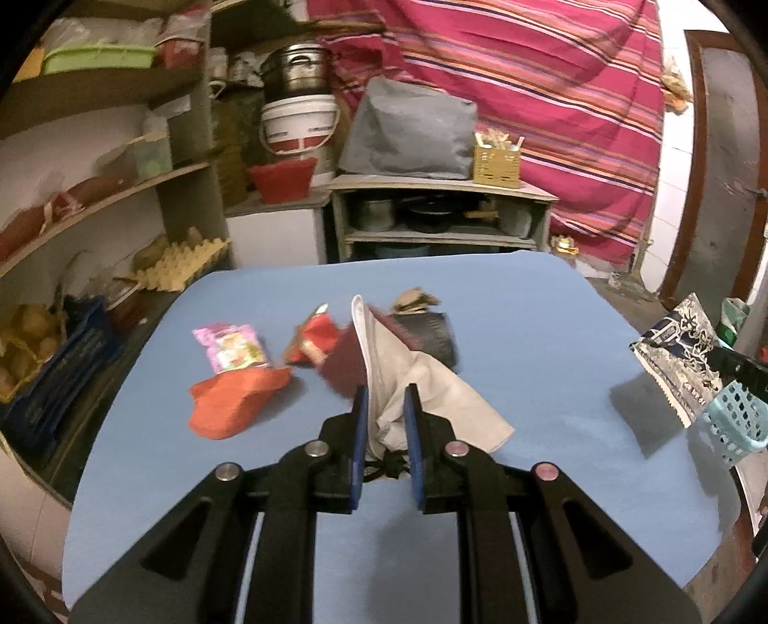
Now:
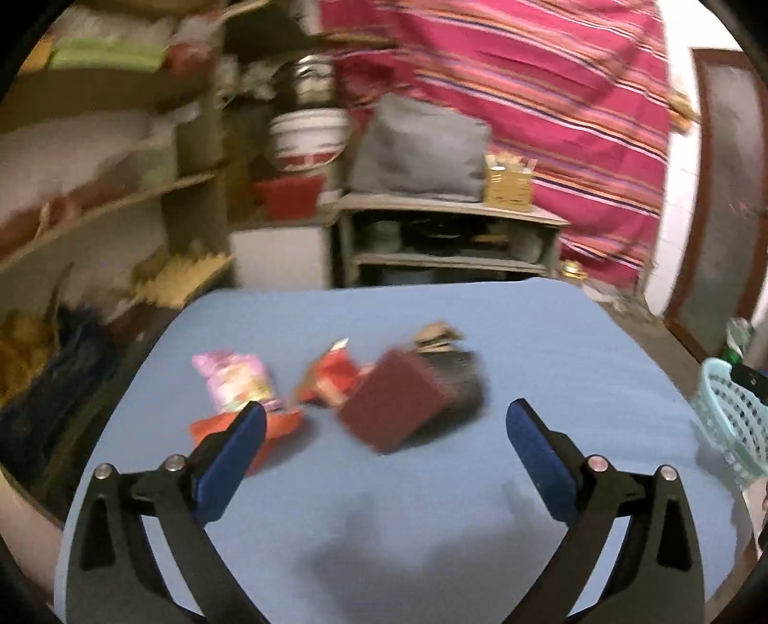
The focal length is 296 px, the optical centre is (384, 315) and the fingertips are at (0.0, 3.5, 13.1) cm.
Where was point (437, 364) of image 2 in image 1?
[410, 325]
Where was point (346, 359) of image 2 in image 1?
[327, 323]
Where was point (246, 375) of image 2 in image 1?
[240, 343]
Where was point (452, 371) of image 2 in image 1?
[424, 331]
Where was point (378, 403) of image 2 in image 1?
[354, 360]
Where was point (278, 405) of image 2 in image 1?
[268, 366]
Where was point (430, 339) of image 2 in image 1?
[407, 304]
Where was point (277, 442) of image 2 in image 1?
[267, 398]
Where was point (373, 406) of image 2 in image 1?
[349, 363]
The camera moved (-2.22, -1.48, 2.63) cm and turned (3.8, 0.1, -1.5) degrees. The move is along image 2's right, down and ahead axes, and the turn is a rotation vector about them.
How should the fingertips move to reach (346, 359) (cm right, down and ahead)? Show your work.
Match in image 1: (327, 323)
Lens distortion: small
Corrected for the turn = (327, 323) rotated by (-3.8, -0.1, 1.5) degrees = (326, 341)
Disparity in x = 326 − 346 = -20 px
Pixels from centre = 326 − 384 = -58 px
Depth = (focal length × move right − pixels from centre × move ahead) / disparity = (296 × (-2.22) − (-58) × 2.63) / (-20) = (-657.12 − (-152.54)) / (-20) = -504.58 / (-20) = 25.2 cm
Right of the camera = (x − centre x) × depth / focal length = (346 − 384) × 25.2 / 296 = -3.2 cm
Down from the camera = (y − centre y) × depth / focal length = (359 − 315) × 25.2 / 296 = 3.7 cm
Offset = (right, down, depth) − fingertips = (-3.2, 3.7, 25.2) − (0.0, 3.5, 13.1) = (-3.2, 0.2, 12.1) cm
If I closed now, would that point be between the fingertips? no
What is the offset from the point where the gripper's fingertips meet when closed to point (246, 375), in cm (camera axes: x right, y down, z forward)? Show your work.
Match in image 1: (240, 343)
Lens distortion: too large to triangulate
Depth ≈ 26.7 cm
Right of the camera ≈ -13.7 cm
Down from the camera ≈ 6.0 cm
Offset = (right, down, depth) − fingertips = (-13.7, 6.0, 26.7) − (0.0, 3.5, 13.1) = (-13.7, 2.5, 13.6) cm
If I closed now, would that point be between the fingertips? no
